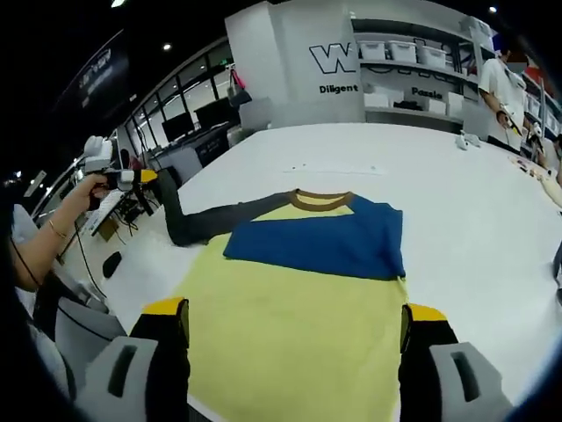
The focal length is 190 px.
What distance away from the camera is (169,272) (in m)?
0.316

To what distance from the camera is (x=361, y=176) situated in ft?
1.440

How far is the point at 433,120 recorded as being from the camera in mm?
1674

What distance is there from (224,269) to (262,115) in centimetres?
233.7

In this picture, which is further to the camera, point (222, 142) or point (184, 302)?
point (222, 142)

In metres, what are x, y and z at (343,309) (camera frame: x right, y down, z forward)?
(0.066, 0.113, 0.208)

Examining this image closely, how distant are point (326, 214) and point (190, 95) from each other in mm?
4586

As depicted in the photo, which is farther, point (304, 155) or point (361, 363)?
point (304, 155)

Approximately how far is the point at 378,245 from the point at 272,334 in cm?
20.0

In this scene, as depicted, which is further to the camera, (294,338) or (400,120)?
(400,120)

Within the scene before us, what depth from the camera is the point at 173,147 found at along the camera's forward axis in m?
2.026

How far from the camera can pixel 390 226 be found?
0.280 metres

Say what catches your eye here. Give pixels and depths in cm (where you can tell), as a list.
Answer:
- dark grey sleeve [211,224]: 39.2 cm
- yellow garment [290,325]: 20.6 cm
- brown collar [322,200]: 38.6 cm
- white table [457,220]

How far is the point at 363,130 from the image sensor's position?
0.753 metres

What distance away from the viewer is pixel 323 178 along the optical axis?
18.16 inches

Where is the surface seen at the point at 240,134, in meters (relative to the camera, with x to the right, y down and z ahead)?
(-0.695, -1.155, 2.242)

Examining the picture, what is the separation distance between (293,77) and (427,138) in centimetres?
226.7

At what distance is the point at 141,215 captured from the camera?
8.296 feet
